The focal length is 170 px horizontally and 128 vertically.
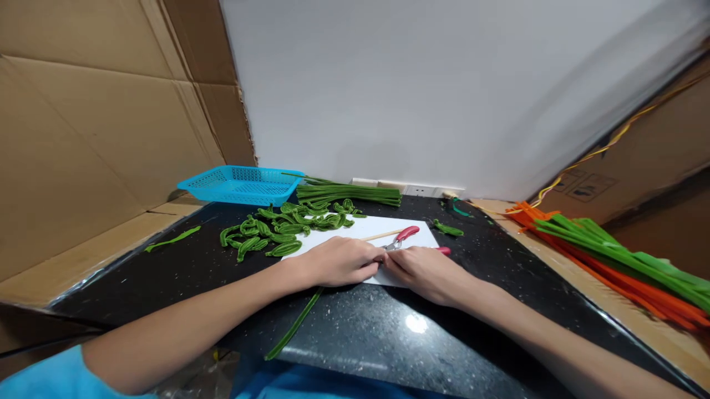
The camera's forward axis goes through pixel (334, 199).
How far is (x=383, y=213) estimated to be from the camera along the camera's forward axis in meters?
0.46

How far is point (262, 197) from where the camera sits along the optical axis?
1.564 ft

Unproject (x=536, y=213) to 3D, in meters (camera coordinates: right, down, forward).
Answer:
(0.481, 0.044, 0.412)

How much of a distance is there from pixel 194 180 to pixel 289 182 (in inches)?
9.94

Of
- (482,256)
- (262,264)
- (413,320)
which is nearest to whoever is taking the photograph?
(413,320)

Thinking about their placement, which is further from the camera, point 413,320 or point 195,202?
point 195,202

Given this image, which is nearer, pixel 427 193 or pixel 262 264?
pixel 262 264

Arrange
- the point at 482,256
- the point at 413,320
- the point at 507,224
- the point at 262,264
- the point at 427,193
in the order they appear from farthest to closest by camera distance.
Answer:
the point at 427,193, the point at 507,224, the point at 482,256, the point at 262,264, the point at 413,320

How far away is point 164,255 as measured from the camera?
30.8 cm

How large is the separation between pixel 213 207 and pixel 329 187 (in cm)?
31.2

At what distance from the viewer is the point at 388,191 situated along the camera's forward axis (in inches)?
19.78

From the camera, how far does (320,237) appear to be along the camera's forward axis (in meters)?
0.37

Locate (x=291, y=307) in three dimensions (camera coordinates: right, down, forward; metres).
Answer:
(-0.058, 0.189, 0.231)

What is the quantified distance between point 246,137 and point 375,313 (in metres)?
0.60

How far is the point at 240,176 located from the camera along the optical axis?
581 millimetres

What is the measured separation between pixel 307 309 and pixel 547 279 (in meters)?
0.41

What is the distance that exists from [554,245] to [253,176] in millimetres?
801

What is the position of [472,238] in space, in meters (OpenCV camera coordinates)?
(0.305, 0.114, 0.383)

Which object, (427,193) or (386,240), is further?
(427,193)

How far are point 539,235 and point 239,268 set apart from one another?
24.46 inches

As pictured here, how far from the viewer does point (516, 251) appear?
0.36 m

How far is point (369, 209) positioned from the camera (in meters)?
0.47

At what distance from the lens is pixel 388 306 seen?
240 mm
